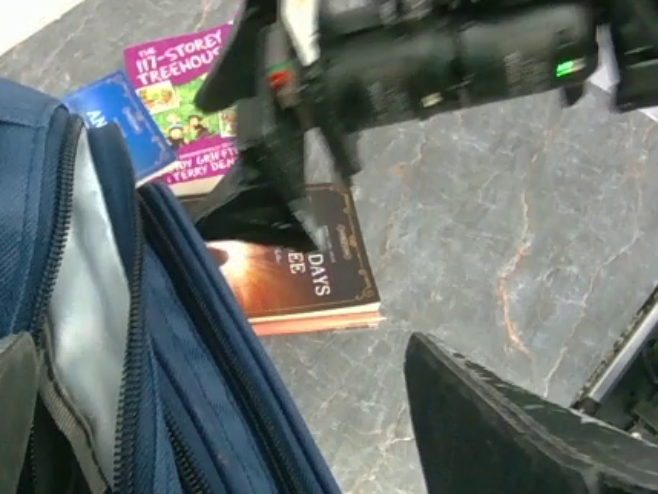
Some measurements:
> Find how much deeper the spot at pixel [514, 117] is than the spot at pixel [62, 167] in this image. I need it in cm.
~61.0 centimeters
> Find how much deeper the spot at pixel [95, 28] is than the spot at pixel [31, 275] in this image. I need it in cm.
~61.2 centimeters
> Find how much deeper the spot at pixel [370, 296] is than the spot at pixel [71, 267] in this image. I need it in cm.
~46.0 centimeters
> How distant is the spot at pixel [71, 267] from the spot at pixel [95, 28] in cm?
~69.0 centimeters
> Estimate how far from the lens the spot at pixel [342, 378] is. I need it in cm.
~60.2 centimeters
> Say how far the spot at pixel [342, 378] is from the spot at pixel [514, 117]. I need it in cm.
~37.2 centimeters
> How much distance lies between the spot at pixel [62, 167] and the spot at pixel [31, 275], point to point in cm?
~3.2 centimeters
